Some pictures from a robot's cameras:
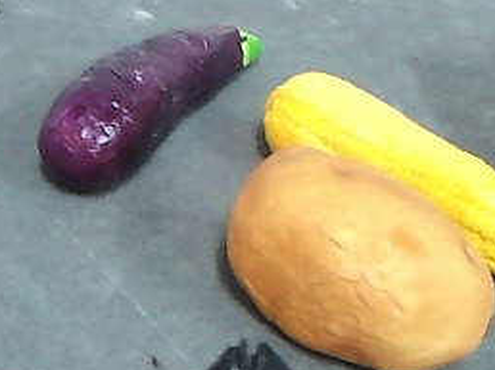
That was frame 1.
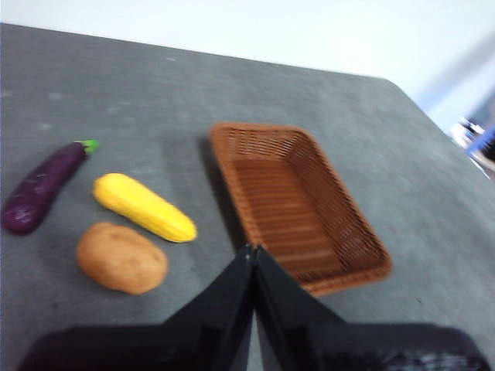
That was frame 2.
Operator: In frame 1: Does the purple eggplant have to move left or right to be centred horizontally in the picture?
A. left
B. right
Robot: B
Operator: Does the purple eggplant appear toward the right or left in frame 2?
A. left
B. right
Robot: A
